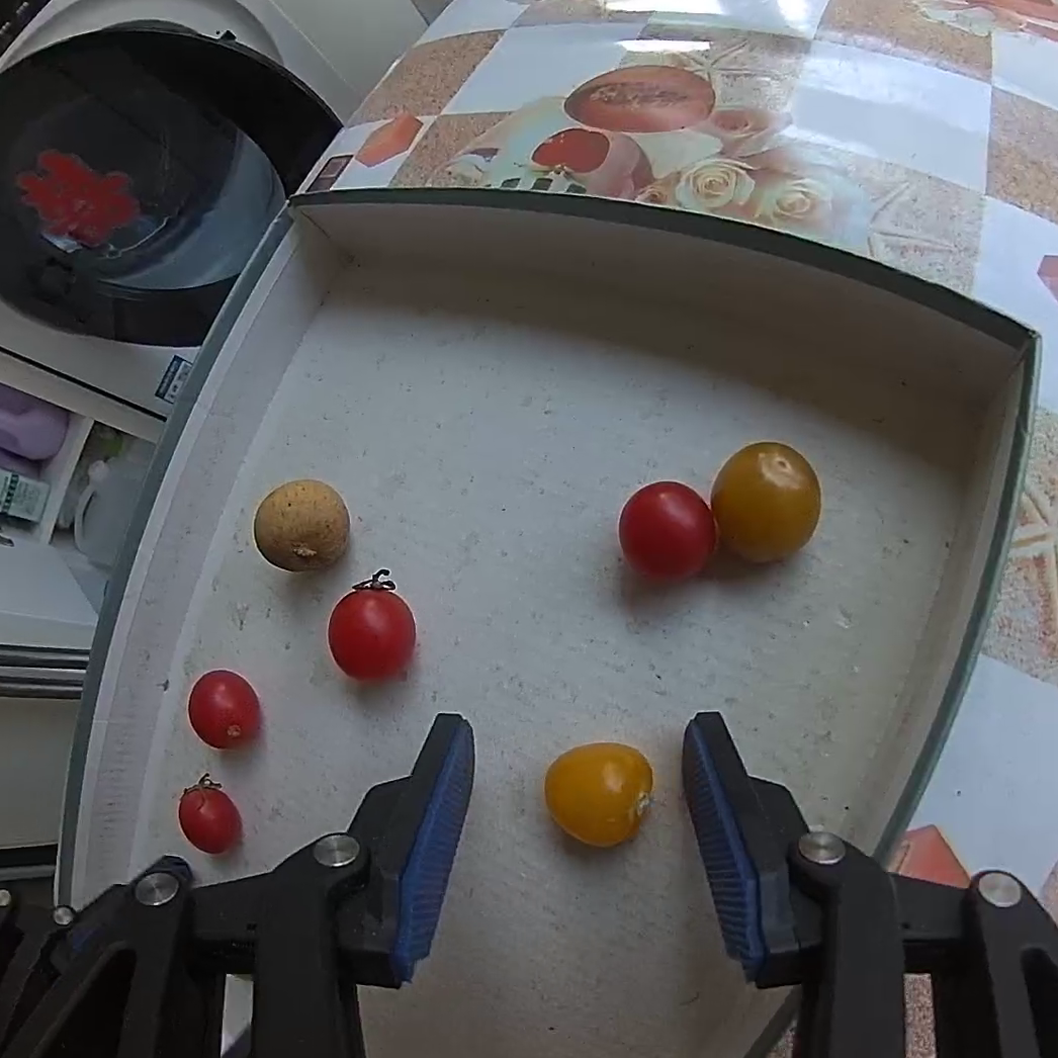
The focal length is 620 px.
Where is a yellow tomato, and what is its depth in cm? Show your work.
Location: (599, 786)
Endpoints: (544, 794), (649, 794)
Apparent size = 649 - 544 = 105 px
Real size ≈ 2.1 cm
Depth = focal length × real size / apparent size = 620 × 2.1 / 105 = 12.4 cm
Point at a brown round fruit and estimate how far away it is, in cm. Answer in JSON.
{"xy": [300, 521], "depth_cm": 14.3}
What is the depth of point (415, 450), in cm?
16.2
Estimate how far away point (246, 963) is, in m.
0.063
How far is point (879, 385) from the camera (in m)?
0.126
